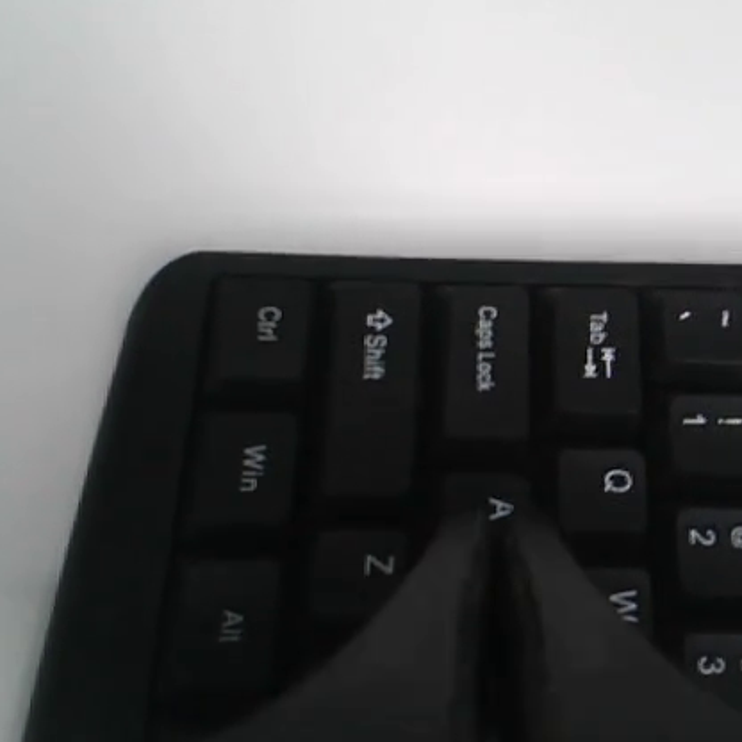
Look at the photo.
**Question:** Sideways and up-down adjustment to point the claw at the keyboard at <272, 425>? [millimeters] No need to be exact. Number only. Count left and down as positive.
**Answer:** (36, -15)

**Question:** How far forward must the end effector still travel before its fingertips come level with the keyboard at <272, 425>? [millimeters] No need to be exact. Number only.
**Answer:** 30

